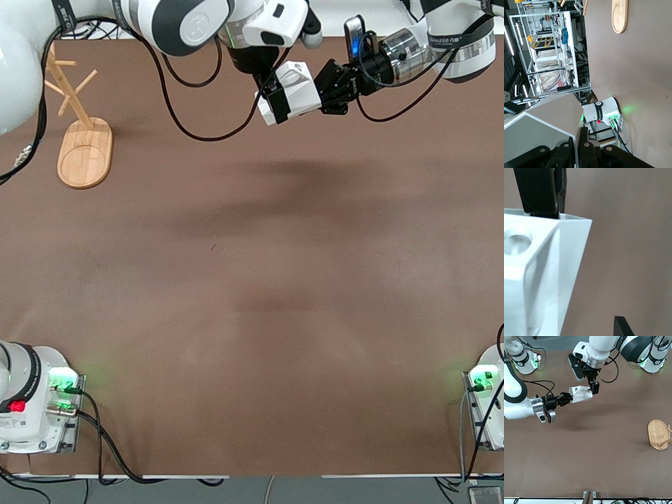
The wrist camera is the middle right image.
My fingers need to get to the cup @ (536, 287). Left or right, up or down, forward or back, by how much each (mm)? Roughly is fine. 17 mm left, 31 mm up and 12 mm forward.
